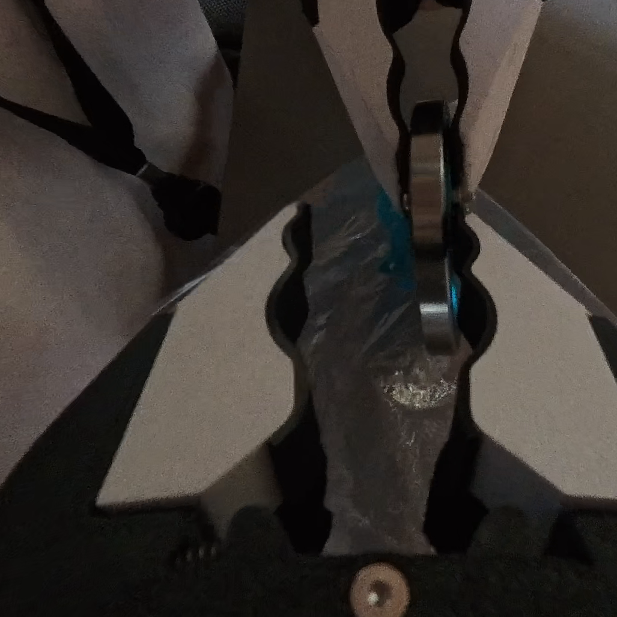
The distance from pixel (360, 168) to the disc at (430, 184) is 119 mm.
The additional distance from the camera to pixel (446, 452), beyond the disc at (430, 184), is 78 mm.
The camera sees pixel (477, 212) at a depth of 224 mm.
